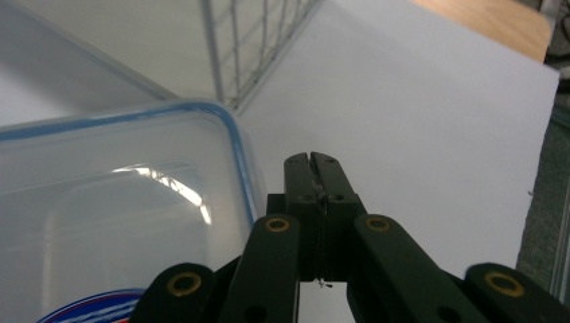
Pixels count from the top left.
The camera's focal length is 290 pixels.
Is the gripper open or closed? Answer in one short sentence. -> The gripper is closed.
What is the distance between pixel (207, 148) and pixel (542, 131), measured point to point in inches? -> 10.7
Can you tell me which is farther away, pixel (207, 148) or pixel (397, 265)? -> pixel (207, 148)
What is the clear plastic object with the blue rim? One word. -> Container
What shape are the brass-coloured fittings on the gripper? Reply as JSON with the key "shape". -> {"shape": "round"}
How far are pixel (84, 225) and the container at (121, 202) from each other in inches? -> 0.9
